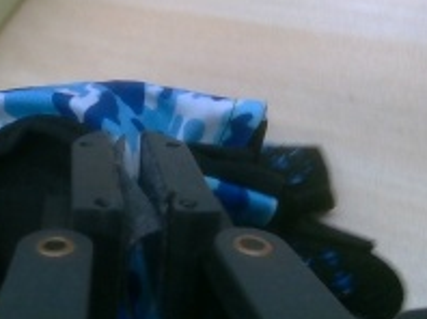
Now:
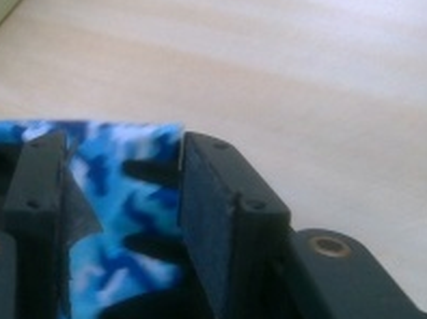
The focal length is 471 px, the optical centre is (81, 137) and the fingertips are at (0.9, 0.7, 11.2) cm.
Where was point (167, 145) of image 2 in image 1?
[244, 128]
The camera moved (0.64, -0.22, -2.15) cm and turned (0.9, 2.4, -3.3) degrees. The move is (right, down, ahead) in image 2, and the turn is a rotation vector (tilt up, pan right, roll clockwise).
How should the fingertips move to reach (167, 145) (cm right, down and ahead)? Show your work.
In image 1: (244, 128)
Lens distortion: small
With the camera's turn undone = (244, 128) rotated by (-0.9, -2.4, 3.3) degrees = (222, 144)
Shift in x = 222 - 167 = 55 px
Pixels from centre = 222 - 81 = 141 px
Depth = (focal length · move right - pixels from centre · move ahead) / shift = (471 · 0.64 - 141 · (-2.15)) / 55 = (301.44 - (-303.15)) / 55 = 604.59 / 55 = 11.0 cm
Right of the camera = (x - centre x) · depth / focal length = (167 - 81) · 11.0 / 471 = 2.0 cm
Down from the camera = (y - centre y) · depth / focal length = (145 - 137) · 11.0 / 471 = 0.2 cm
From the fingertips = (right, down, depth) - fingertips = (2.0, 0.2, 11.0) - (0.9, 0.7, 11.2) = (1.1, -0.5, -0.2) cm
Would the fingertips close on that exact spot? yes
